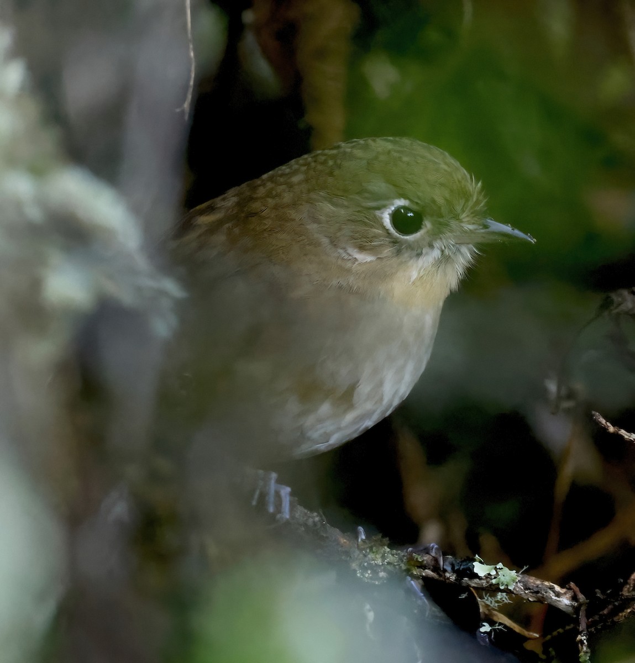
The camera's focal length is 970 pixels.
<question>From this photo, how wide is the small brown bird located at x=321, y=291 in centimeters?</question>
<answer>Something like 7.4cm.</answer>
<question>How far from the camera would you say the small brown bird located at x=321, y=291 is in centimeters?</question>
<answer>27.1cm from the camera.</answer>
